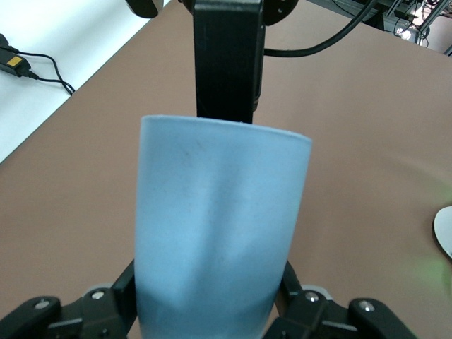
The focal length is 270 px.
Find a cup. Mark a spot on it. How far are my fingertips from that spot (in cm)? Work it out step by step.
Where the fingertips would meet: at (211, 276), depth ≈ 16.4 cm
Cup: at (220, 187), depth ≈ 10.4 cm
Ahead = object depth - fingertip depth = 10.4 - 16.4 = -6.0 cm
Right of the fingertips ≈ 0.7 cm
Down from the fingertips ≈ -5.7 cm
Distance = √(ahead² + right² + down²) = √((-6.0)² + 0.7² + (-5.7)²) = 8.3 cm
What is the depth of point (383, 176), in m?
0.676
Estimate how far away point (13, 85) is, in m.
0.675
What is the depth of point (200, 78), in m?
0.126
